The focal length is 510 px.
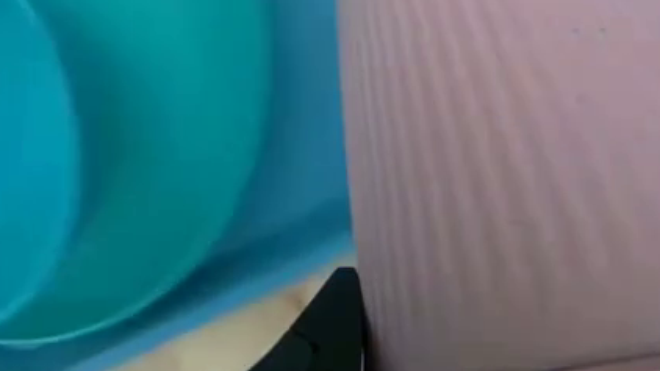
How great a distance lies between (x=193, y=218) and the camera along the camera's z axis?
0.653ft

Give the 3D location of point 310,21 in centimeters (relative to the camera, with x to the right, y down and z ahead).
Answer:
(-0.8, -6.8, 21.2)

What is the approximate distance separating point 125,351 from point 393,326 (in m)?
0.19

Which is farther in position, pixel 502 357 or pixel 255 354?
pixel 255 354

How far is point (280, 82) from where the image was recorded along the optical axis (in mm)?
217

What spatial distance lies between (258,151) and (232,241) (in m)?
0.04

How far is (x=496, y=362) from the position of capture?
63 mm

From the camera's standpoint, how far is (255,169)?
0.22m

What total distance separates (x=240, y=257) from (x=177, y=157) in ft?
0.18

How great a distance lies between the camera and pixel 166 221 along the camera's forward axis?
20.0cm

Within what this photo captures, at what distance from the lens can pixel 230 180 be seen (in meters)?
0.20

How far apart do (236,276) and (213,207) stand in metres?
0.04

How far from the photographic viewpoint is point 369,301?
0.09m

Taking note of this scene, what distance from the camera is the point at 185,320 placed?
219mm

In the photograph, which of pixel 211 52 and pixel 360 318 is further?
pixel 211 52

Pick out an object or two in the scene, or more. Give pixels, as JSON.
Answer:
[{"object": "pink cup", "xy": [543, 183]}]

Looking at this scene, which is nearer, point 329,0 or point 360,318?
point 360,318

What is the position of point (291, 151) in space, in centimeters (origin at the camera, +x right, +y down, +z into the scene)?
(-1.7, -1.5, 22.1)
